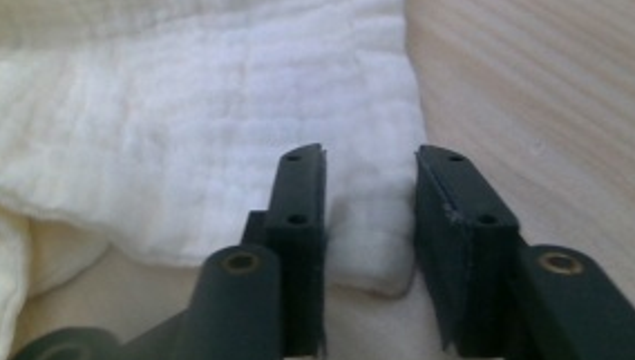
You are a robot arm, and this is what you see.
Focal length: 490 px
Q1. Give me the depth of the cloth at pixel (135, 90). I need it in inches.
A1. The camera is 4.9in from the cloth at pixel (135, 90).

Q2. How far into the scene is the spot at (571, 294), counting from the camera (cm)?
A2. Approximately 6.1cm.

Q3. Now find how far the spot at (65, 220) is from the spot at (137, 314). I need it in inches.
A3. About 1.0in, straight-line.

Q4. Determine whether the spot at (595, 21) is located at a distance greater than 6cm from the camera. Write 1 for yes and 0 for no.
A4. 1

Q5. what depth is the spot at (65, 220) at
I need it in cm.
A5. Maybe 10.2cm.

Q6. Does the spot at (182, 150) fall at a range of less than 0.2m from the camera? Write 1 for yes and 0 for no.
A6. 1

